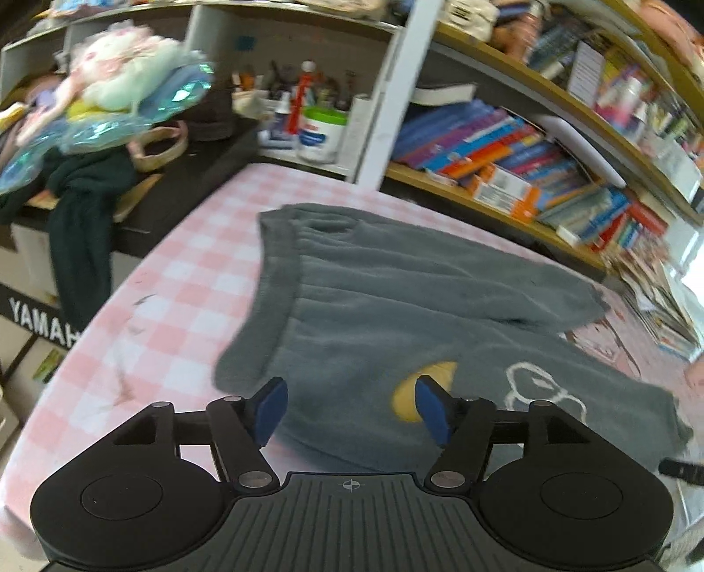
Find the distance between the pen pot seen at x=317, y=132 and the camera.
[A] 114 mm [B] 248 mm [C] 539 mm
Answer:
[C] 539 mm
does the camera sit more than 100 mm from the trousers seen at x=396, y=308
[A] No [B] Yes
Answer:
[B] Yes
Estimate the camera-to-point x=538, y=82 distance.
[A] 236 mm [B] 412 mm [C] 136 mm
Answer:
[B] 412 mm
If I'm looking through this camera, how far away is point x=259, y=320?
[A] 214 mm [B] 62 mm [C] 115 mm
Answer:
[A] 214 mm
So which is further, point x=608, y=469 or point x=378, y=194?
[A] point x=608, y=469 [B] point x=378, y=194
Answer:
[B] point x=378, y=194
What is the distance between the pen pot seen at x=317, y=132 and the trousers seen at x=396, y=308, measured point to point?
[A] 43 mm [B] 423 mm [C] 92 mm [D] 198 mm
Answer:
[B] 423 mm
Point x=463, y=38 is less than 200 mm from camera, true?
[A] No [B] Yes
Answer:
[A] No
